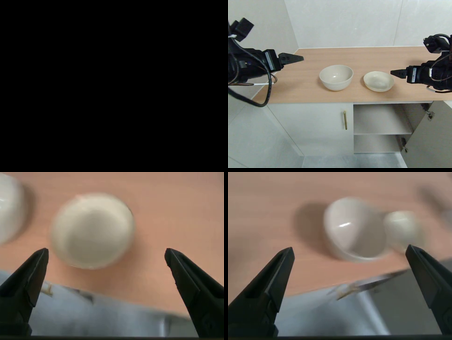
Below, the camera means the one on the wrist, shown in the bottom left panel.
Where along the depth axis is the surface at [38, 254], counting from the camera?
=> 0.099 m.
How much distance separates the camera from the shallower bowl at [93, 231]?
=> 0.268 m.
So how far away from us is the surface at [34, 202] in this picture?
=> 0.310 m.
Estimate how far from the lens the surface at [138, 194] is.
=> 0.303 m.
